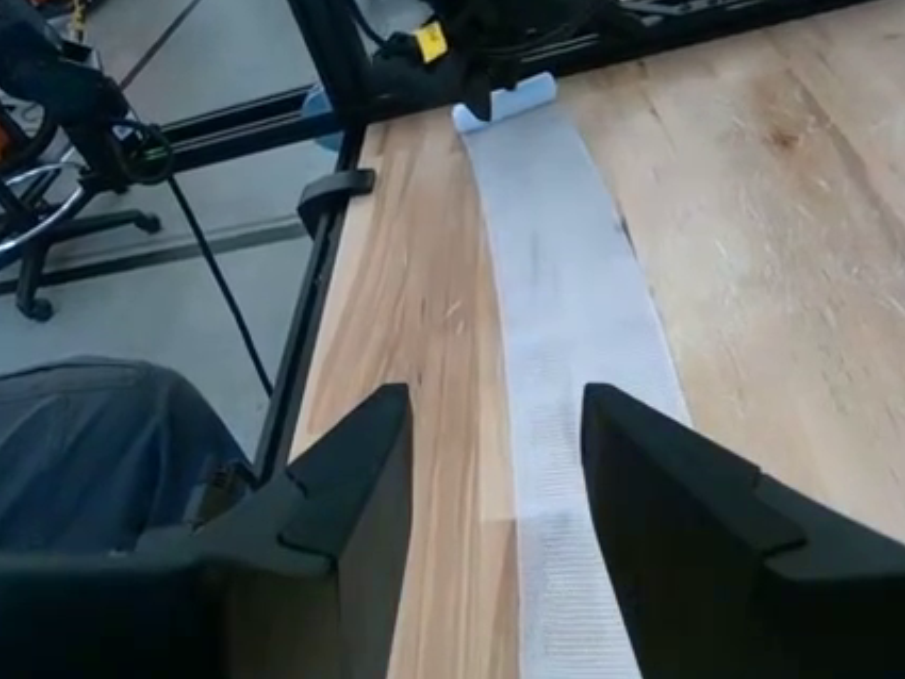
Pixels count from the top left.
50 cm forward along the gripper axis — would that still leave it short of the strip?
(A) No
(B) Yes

(A) No

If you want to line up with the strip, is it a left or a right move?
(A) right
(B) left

(A) right

